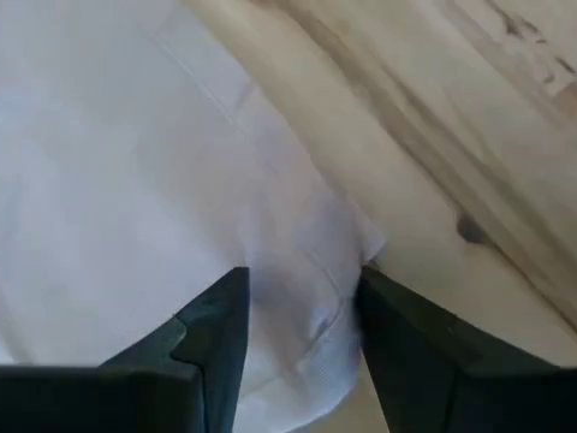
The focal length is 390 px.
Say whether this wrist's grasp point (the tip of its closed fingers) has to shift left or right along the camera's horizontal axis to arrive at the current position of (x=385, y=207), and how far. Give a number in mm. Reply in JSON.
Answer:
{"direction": "right", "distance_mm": 21}

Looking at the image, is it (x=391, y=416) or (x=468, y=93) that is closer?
(x=391, y=416)

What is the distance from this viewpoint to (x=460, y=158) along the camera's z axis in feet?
0.350

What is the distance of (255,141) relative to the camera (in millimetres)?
116

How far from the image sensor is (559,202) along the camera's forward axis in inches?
4.06

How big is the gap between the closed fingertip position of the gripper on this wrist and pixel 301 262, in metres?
0.006

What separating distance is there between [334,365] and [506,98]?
0.284 feet

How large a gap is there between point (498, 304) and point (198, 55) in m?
0.111

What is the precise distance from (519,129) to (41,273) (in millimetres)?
153

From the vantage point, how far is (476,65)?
105mm

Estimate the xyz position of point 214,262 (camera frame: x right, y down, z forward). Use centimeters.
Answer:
(-2.3, 1.4, 11.8)

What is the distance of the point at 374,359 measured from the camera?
0.302 ft

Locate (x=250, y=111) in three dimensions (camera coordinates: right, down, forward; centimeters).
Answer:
(-1.1, -3.1, 11.5)

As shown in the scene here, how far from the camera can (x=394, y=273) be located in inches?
4.34

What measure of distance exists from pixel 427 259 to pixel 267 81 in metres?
0.068

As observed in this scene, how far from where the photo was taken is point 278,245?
11.4 cm

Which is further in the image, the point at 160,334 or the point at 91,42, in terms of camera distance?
the point at 91,42

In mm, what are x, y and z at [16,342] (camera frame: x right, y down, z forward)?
(-95, 44, 130)

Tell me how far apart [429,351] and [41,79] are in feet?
0.460

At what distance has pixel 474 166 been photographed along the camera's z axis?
0.348ft

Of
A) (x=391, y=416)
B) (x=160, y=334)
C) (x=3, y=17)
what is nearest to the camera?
(x=160, y=334)

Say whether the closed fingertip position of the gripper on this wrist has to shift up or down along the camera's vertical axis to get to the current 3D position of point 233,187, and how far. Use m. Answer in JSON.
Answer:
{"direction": "up", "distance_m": 0.027}

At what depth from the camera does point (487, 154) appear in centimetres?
10.6

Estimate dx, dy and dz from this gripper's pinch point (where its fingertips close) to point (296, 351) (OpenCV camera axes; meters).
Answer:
(-0.003, 0.021, 0.004)

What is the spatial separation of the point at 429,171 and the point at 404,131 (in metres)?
0.013

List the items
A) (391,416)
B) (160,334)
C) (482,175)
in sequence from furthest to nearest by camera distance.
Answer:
(482,175) > (391,416) > (160,334)

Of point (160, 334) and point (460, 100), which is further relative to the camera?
point (460, 100)
